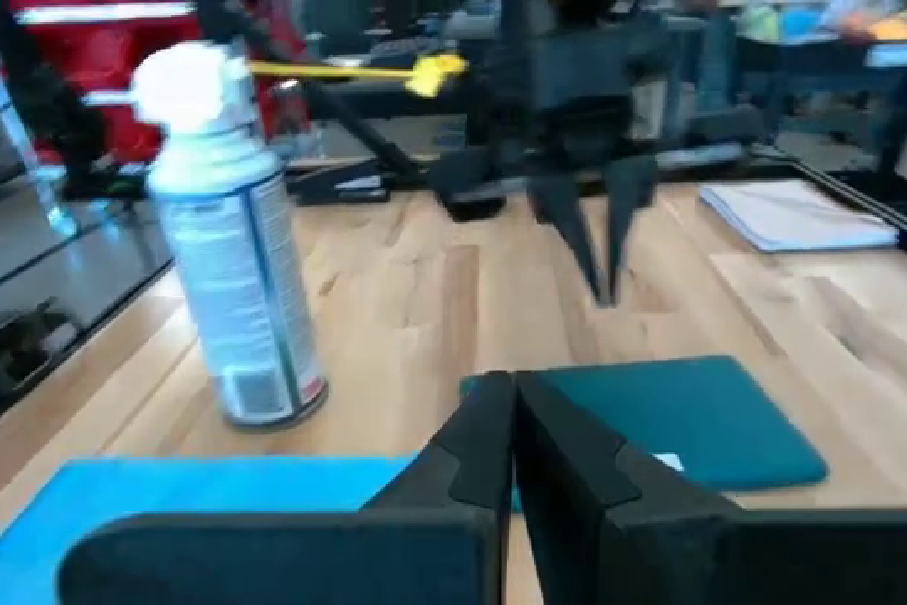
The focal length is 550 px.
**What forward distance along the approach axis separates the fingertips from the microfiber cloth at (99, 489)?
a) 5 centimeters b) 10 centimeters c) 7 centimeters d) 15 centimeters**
d

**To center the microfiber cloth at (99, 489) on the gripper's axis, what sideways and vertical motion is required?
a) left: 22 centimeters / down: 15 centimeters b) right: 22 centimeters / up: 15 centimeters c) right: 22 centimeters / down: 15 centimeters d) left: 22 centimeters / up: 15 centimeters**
a

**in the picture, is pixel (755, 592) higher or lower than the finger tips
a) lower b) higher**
a

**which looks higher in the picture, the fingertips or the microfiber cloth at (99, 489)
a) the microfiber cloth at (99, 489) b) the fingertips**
b

